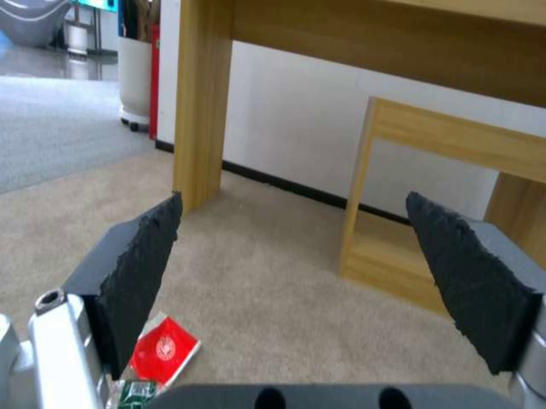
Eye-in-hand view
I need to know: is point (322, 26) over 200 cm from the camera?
no
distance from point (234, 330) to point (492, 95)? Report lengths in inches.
44.6
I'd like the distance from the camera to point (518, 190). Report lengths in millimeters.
936
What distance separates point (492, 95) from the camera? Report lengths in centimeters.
102.6
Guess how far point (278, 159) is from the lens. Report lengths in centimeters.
158.4
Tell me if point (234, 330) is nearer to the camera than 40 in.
yes
